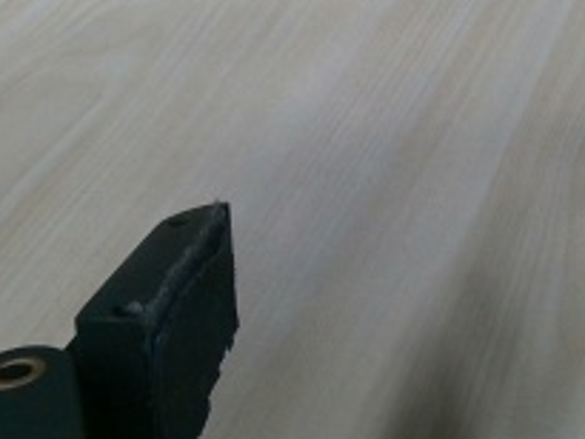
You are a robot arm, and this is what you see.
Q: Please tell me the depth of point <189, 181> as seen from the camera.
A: Depth: 185 millimetres.
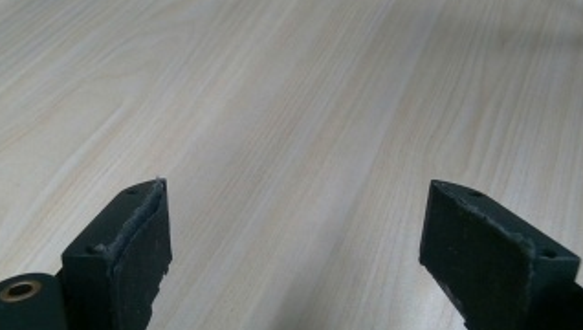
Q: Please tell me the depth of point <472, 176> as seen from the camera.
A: Depth: 184 millimetres.
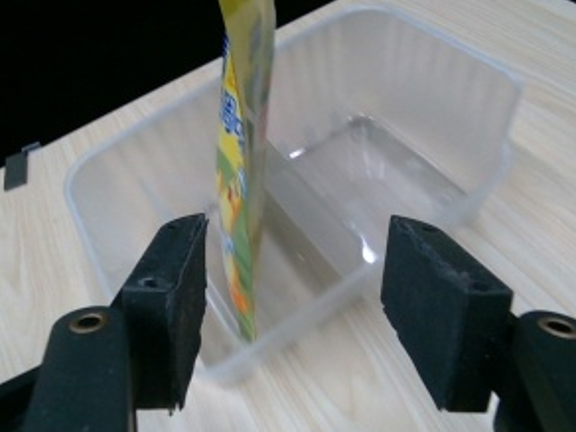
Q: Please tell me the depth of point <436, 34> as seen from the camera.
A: Depth: 265 millimetres.
